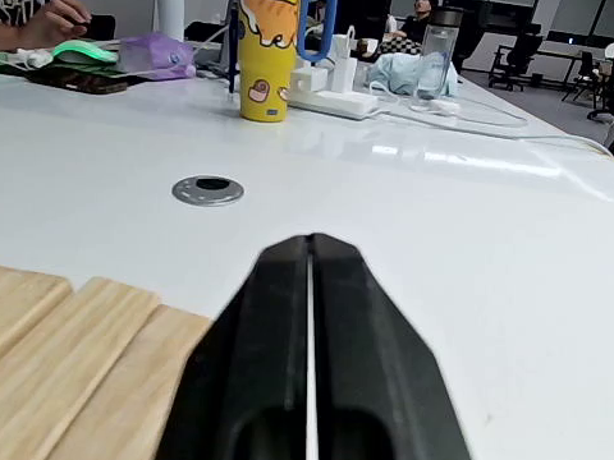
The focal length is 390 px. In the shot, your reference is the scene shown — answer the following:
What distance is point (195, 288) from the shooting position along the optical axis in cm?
20.9

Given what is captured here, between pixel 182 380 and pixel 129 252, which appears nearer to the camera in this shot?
pixel 182 380

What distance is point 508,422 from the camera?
0.161 meters

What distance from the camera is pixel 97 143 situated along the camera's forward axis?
0.391 m

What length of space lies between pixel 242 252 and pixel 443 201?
209 millimetres

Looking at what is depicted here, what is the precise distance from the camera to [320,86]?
66.2 centimetres

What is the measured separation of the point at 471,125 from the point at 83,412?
704 mm

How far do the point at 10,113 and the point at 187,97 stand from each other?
25.8cm

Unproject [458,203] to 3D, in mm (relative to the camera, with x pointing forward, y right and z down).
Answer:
(362, 140, -24)

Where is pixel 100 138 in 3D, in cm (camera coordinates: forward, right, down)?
(40.5, -21.8, -9.7)

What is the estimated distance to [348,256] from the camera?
0.275 feet

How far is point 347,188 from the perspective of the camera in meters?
0.365

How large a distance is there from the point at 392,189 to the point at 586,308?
0.600 ft

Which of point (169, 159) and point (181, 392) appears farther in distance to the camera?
point (169, 159)

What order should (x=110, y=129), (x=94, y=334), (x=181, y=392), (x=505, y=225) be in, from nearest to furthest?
(x=181, y=392)
(x=94, y=334)
(x=505, y=225)
(x=110, y=129)

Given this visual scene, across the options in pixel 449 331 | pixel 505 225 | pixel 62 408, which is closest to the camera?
pixel 62 408

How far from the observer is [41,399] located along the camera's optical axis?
0.375 ft

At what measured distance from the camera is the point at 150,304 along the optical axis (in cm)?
15.8

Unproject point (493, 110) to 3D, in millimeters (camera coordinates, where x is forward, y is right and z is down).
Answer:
(852, 402, -259)

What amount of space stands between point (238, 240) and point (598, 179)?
46.5 cm

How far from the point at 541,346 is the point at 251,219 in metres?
0.195

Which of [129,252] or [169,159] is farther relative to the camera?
[169,159]

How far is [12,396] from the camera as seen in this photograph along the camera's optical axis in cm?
11.4
